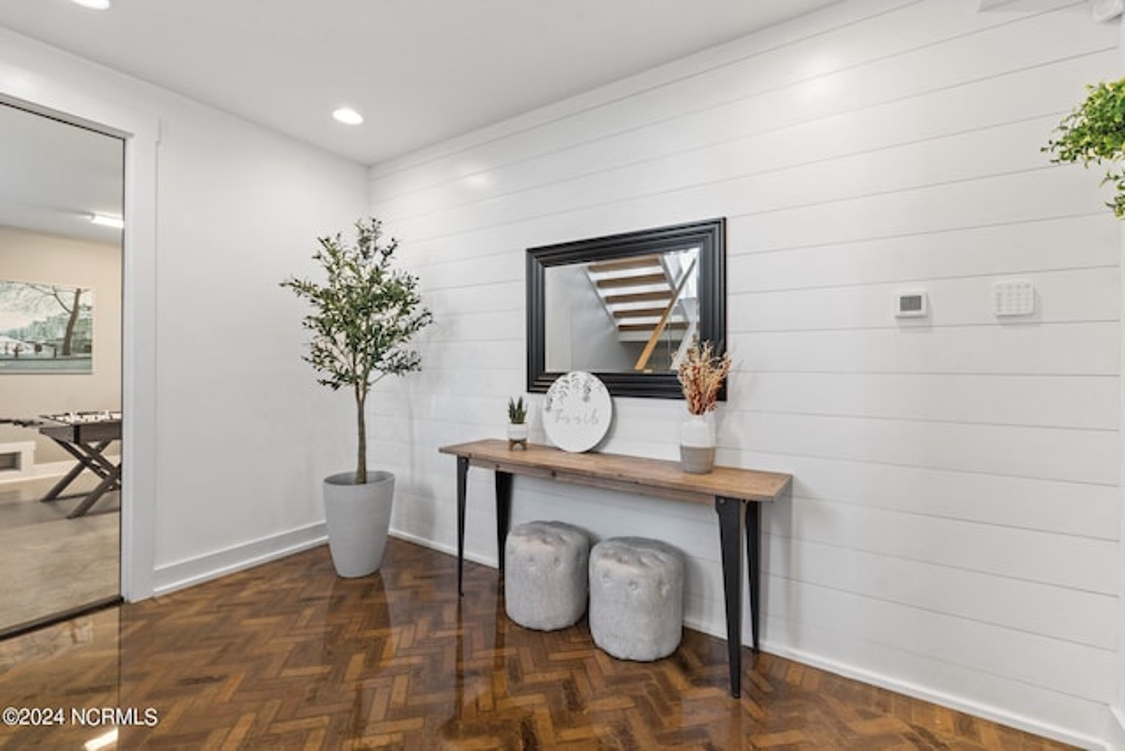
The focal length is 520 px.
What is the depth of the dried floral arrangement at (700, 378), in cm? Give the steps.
Edges: (702, 340), (702, 416)
Physical span ≈ 33.6 cm
Apparent span = 416 - 340 = 76 px
Distance = focal length · physical span / apparent span = 520 · 33.6 / 76 = 229.9 cm
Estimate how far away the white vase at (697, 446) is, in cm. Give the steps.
Edges: (699, 415), (696, 473)
Physical span ≈ 25.6 cm
Apparent span = √((699 - 696)² + (473 - 415)²) = 58 px
Distance = focal length · physical span / apparent span = 520 · 25.6 / 58 = 229.5 cm
